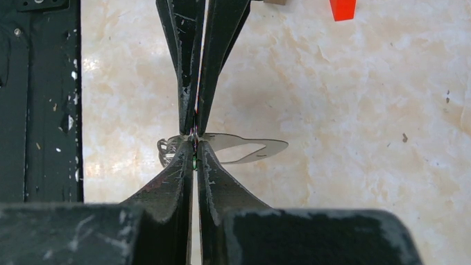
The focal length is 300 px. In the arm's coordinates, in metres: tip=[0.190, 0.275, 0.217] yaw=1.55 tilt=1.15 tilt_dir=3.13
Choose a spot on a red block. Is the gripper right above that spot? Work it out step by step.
Red block: at (342, 0)
Where the gripper would land: (201, 173)
Offset right in the image ≈ 0.176 m
Offset up in the image ≈ 0.212 m
Image right, in the arm's axes = (cos(yaw), sin(yaw)) = (cos(1.55), sin(1.55)) = (0.021, 1.000)
Image up, in the arm's axes = (-sin(yaw), cos(yaw)) = (-1.000, 0.021)
Move = offset right × image right + offset up × image up = 0.176 × (0.021, 1.000) + 0.212 × (-1.000, 0.021) = (-0.208, 0.180) m
Target = tip + move = (0.190, 0.275) + (-0.208, 0.180) = (-0.018, 0.455) m
Length of the move = √((-0.208)² + 0.180²) = 0.275 m
Lined up (within 0.02 m)? 0.275 ≥ 0.02, so no
